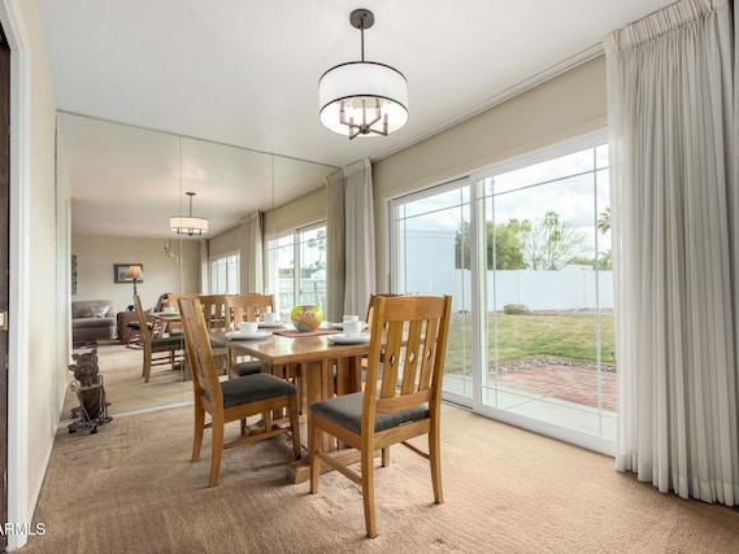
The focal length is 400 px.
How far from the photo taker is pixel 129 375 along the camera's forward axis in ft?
12.1

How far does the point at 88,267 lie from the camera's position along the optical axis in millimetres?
3574

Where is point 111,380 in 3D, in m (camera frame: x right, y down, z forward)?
(-2.30, 0.92, 3.58)

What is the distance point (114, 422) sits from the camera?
3170mm

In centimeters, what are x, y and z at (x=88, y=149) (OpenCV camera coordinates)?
(-246, -111, 352)

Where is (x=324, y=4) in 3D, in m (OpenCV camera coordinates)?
(-0.24, -1.43, 2.12)

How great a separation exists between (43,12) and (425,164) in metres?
2.91

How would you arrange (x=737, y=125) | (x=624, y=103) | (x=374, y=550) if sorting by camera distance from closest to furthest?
(x=374, y=550) → (x=737, y=125) → (x=624, y=103)

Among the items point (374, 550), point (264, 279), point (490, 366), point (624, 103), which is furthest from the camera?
point (264, 279)

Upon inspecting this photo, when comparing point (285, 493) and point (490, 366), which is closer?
point (285, 493)

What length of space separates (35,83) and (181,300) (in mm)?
1299

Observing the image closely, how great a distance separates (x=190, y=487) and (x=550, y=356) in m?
2.47

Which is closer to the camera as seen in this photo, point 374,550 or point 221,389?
point 374,550

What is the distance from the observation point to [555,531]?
5.72ft

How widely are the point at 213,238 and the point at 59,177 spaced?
1290 millimetres

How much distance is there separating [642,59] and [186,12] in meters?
2.52

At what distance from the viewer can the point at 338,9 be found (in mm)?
2154

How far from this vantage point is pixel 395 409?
1814 mm

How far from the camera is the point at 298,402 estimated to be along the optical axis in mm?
2511

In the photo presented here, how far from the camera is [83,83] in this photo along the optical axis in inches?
112

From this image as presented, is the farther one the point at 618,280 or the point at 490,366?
the point at 490,366

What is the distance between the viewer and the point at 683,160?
209 cm

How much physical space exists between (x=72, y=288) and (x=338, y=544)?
3258 millimetres
